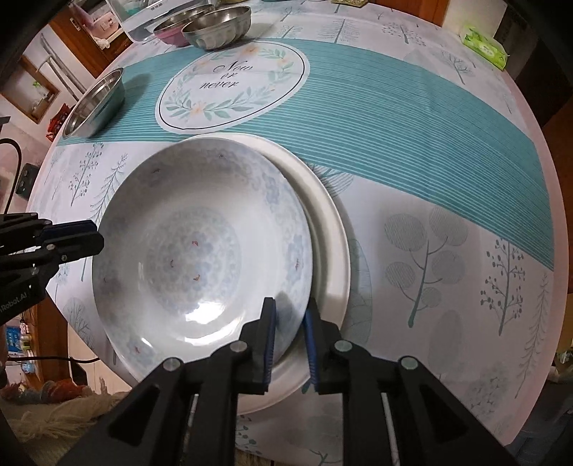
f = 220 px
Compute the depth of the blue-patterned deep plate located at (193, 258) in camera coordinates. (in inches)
6 inches
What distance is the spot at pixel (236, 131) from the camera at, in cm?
18 centimetres
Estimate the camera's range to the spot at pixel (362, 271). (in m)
0.15 metres
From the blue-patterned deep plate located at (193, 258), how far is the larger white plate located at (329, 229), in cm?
10 centimetres
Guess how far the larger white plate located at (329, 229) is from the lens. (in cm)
14 centimetres
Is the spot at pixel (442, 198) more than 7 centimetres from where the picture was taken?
Yes
